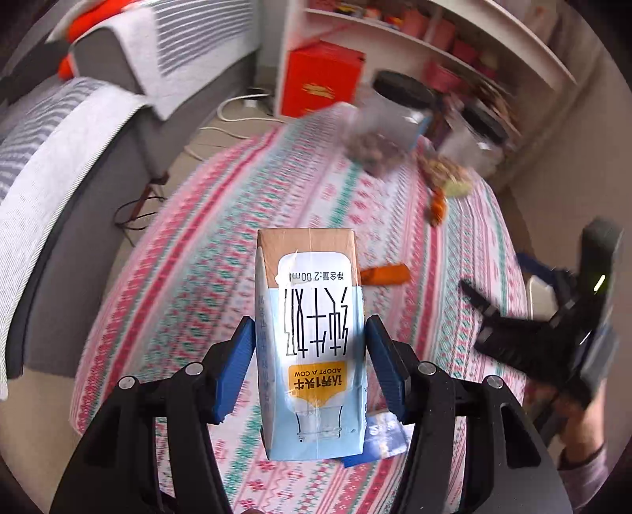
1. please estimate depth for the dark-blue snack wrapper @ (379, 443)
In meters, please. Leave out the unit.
0.190
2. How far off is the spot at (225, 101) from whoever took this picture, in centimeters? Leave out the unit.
76.2
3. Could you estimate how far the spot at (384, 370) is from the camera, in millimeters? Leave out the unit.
85
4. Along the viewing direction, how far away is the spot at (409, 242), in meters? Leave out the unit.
0.328
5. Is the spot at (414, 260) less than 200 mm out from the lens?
no
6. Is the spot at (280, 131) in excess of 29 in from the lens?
no
